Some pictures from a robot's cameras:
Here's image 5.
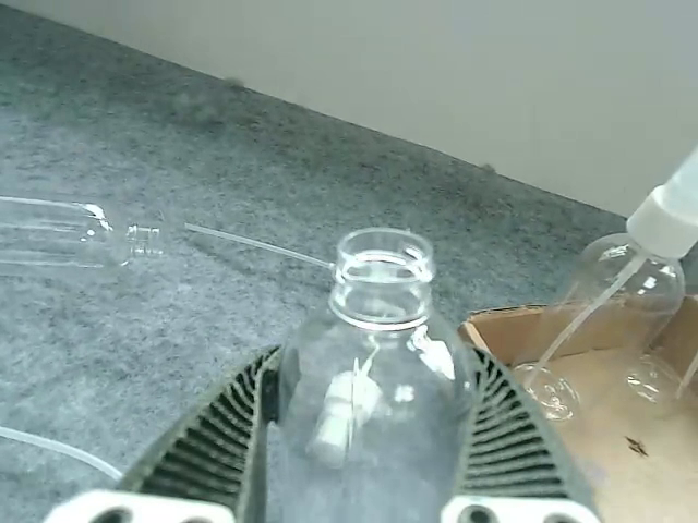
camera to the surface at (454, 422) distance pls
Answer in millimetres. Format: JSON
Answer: {"estimate_mm": 103}
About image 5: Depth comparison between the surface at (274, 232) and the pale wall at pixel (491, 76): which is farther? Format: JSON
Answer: {"estimate": "pale wall at pixel (491, 76)"}
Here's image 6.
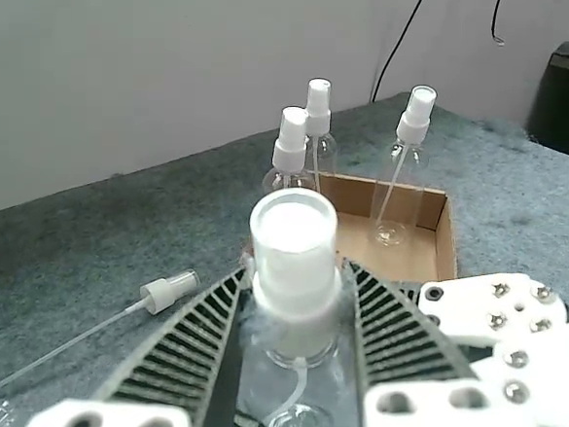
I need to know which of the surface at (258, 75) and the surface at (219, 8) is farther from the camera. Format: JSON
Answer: {"estimate": "surface at (258, 75)"}
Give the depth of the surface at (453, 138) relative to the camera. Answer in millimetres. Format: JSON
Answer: {"estimate_mm": 695}
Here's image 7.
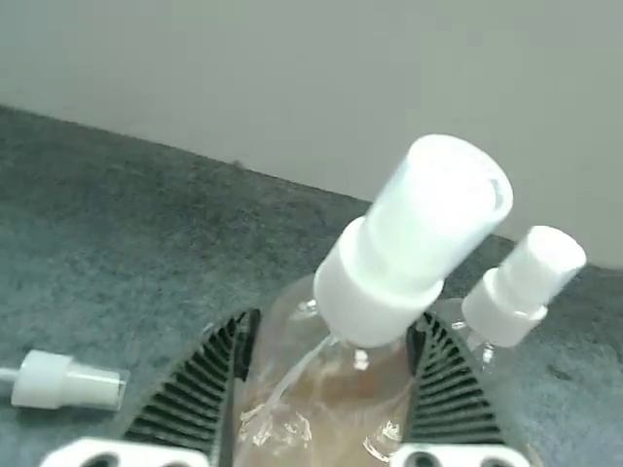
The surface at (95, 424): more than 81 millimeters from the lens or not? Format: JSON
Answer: {"estimate": true}
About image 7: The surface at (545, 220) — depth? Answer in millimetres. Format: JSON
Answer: {"estimate_mm": 378}
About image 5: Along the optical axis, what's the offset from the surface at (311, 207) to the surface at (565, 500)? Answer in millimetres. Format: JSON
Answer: {"estimate_mm": -263}
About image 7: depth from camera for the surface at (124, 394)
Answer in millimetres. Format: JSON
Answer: {"estimate_mm": 210}
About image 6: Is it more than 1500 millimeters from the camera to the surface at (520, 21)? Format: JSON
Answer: {"estimate": false}
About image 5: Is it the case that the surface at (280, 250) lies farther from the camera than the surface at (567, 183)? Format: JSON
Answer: {"estimate": false}
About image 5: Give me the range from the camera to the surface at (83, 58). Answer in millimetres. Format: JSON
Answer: {"estimate_mm": 443}
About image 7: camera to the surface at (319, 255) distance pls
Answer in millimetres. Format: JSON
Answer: {"estimate_mm": 317}
